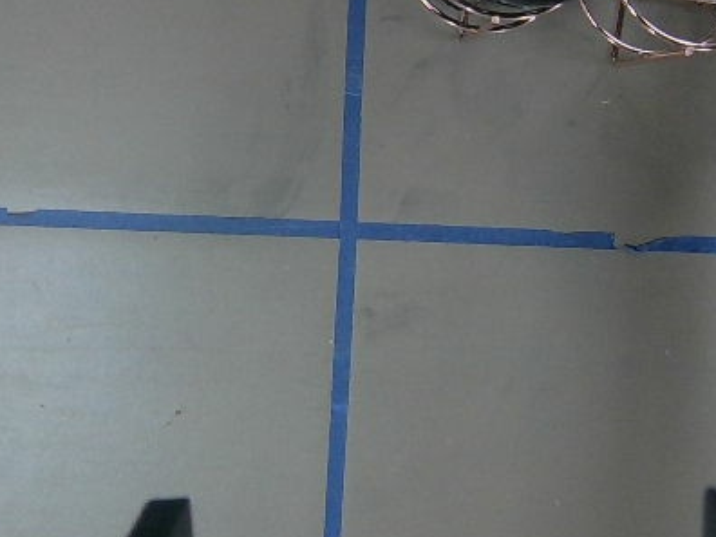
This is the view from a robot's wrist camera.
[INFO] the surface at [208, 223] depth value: 473mm.
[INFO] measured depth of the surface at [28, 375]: 487mm.
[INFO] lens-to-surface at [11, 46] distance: 454mm.
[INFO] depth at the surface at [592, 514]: 506mm.
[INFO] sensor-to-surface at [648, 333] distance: 487mm.
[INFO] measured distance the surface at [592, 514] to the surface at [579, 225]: 174mm.
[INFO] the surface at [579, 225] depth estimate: 475mm.
